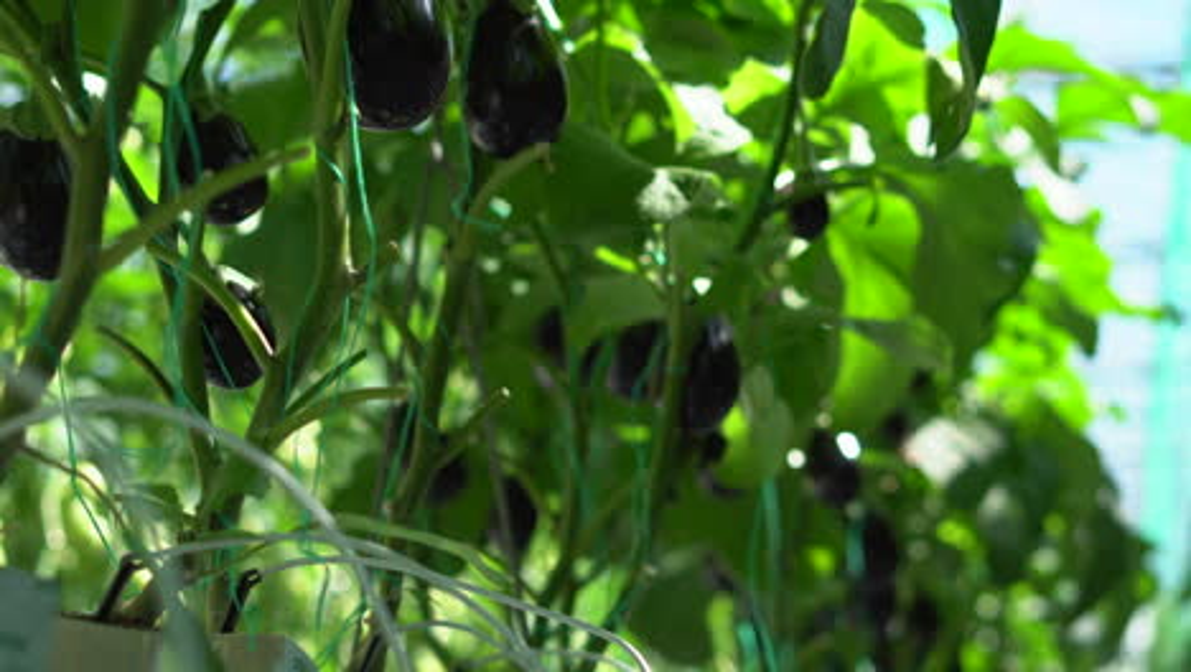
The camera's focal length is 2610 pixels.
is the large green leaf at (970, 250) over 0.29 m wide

nope

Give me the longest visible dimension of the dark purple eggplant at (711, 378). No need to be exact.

0.1 m

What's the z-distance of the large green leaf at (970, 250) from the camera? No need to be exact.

2.9 m

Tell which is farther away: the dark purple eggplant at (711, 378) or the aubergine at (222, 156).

the dark purple eggplant

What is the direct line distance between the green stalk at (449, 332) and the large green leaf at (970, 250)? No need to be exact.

0.8 m

